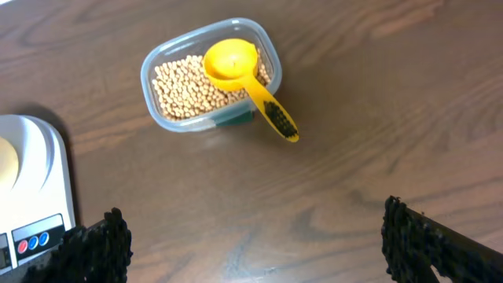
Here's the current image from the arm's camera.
How far must the end effector move forward until its tips are level with the yellow scoop at pixel (251, 86)? Give it in cm. Roughly is fine. Just the number.
21
